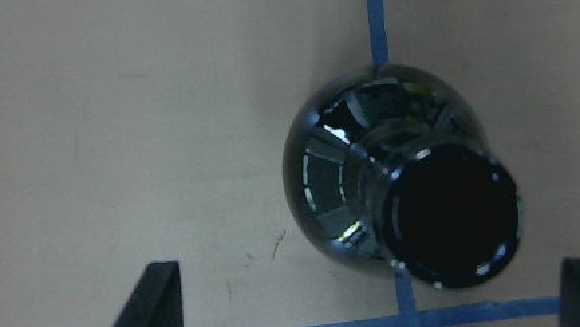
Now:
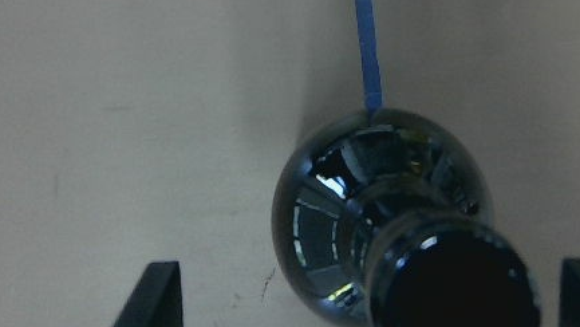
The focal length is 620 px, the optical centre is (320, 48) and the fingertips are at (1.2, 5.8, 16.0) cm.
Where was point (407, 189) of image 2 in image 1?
[409, 131]
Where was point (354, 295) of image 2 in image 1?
[361, 233]
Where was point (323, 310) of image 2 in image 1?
[333, 251]
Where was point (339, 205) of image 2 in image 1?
[345, 151]
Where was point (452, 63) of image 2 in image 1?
[458, 34]
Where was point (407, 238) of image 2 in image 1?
[402, 153]
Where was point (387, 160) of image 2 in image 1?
[391, 107]
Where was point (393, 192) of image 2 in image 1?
[395, 133]
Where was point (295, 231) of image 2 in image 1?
[305, 179]
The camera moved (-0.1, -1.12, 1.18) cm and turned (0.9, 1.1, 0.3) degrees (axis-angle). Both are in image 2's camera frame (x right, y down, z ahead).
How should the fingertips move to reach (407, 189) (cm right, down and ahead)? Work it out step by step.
In image 1: (409, 131)
Lens distortion: small
Without the rotation = (409, 131) rotated by (-0.9, -1.1, -0.3) degrees = (398, 140)
Disparity in y = 140 - 189 = -49 px
Pixels from centre = 140 - 48 = 92 px
Depth = (focal length × move down - pixels from centre × move ahead) / disparity = (620 × (-1.12) - 92 × 1.18) / (-49) = (-694.4 - 108.56) / (-49) = -802.96 / (-49) = 16.4 cm
Right of the camera = (x - centre x) × depth / focal length = (407 - 320) × 16.4 / 620 = 2.3 cm
Down from the camera = (y - centre y) × depth / focal length = (189 - 48) × 16.4 / 620 = 3.7 cm
From the fingertips = (right, down, depth) - fingertips = (2.3, 3.7, 16.4) - (1.2, 5.8, 16.0) = (1.1, -2.1, 0.4) cm
If I closed now, would that point be between the fingertips? no
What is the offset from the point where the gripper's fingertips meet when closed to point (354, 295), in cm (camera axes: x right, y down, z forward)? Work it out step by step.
In image 1: (361, 233)
Lens distortion: small
Without the rotation = (361, 233) rotated by (-0.9, -1.1, -0.3) degrees = (350, 243)
Disparity in y = 243 - 295 = -52 px
Pixels from centre = 243 - 48 = 195 px
Depth = (focal length × move down - pixels from centre × move ahead) / disparity = (620 × (-1.12) - 195 × 1.18) / (-52) = (-694.4 - 230.1) / (-52) = -924.5 / (-52) = 17.8 cm
Right of the camera = (x - centre x) × depth / focal length = (354 - 320) × 17.8 / 620 = 1.0 cm
Down from the camera = (y - centre y) × depth / focal length = (295 - 48) × 17.8 / 620 = 7.1 cm
From the fingertips = (right, down, depth) - fingertips = (1.0, 7.1, 17.8) - (1.2, 5.8, 16.0) = (-0.2, 1.3, 1.8) cm
If I closed now, would that point be between the fingertips? no
